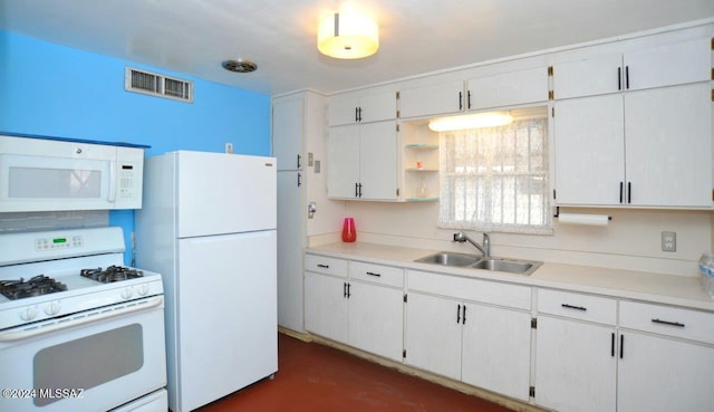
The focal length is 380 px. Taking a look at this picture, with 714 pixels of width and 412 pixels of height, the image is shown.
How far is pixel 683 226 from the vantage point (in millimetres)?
2338

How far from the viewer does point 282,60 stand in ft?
8.93

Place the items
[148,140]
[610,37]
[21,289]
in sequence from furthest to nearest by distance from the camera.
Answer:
[148,140]
[610,37]
[21,289]

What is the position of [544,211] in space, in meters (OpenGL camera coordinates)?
(1.39, -0.04, -2.83)

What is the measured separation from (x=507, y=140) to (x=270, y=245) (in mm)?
1982

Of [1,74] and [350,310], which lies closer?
[1,74]

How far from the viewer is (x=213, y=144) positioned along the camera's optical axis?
3.29 meters

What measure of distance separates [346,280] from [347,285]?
4cm

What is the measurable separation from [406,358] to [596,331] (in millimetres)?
1288

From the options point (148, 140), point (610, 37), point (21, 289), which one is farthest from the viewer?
point (148, 140)

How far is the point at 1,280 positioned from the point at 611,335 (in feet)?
10.9

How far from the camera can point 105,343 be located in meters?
2.03

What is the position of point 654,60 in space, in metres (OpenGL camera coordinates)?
(1.68, 0.82, -2.16)

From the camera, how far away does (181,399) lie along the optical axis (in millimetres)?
2307

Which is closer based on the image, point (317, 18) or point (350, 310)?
point (317, 18)

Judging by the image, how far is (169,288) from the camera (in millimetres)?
2363

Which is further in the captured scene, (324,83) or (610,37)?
(324,83)

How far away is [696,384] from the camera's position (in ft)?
6.16

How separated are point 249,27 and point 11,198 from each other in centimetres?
157

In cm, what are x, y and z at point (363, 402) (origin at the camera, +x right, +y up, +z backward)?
(4, -129, -251)

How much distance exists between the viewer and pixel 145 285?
2.19m

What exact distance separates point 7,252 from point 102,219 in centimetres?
53

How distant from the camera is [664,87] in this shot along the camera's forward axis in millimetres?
2137
